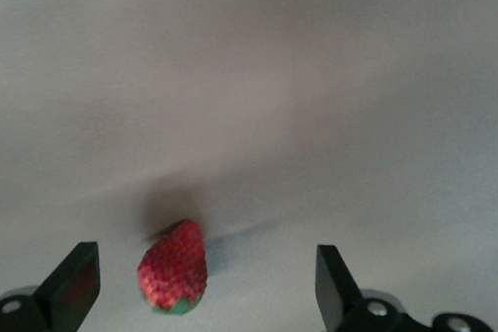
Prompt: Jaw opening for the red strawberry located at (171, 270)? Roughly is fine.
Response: 3 cm

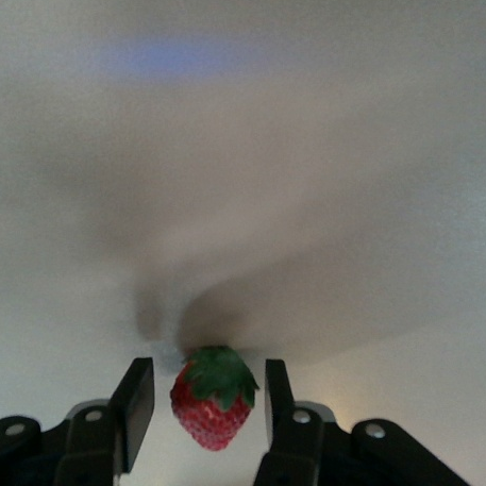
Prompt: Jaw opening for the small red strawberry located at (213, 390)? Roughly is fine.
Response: 3 cm

